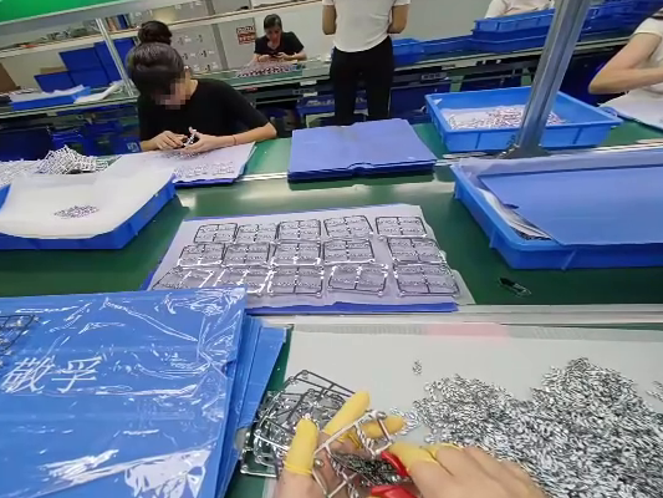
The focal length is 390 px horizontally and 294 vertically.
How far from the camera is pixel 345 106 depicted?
2619 mm

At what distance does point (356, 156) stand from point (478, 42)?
2369 millimetres

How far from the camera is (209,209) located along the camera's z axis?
144.93 inches

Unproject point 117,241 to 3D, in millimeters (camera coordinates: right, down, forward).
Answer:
(-459, -21, 757)

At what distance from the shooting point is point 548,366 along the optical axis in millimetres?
493

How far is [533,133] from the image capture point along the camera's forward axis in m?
0.999

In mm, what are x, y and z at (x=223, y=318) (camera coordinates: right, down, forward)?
(-149, 125, 506)

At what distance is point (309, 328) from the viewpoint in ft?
1.781

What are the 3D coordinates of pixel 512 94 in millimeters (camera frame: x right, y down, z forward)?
(661, -776, 1631)

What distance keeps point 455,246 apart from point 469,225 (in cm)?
8.7

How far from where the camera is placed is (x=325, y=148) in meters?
1.163

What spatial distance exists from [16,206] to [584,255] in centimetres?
124.7

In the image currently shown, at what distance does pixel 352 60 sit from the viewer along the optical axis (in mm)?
2375

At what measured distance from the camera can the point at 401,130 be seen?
1236 millimetres

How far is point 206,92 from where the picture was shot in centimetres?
125.2

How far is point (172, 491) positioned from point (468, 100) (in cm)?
169.2
